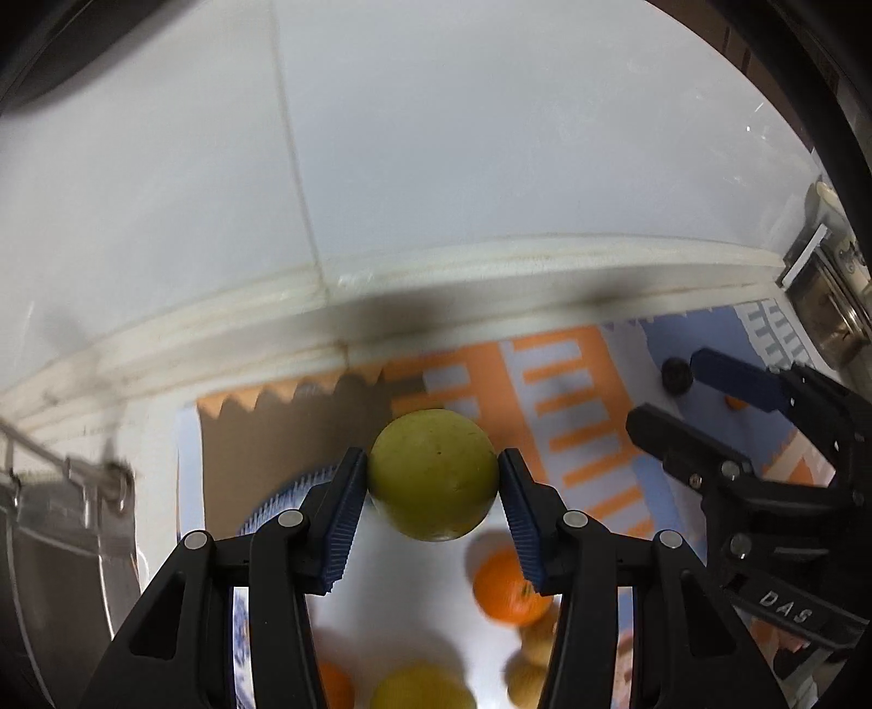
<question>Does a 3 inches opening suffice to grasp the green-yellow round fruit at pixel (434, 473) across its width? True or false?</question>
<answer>True.</answer>
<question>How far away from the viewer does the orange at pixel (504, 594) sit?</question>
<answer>4.6 inches.</answer>
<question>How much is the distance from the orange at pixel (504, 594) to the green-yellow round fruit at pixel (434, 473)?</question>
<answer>2.9 inches.</answer>
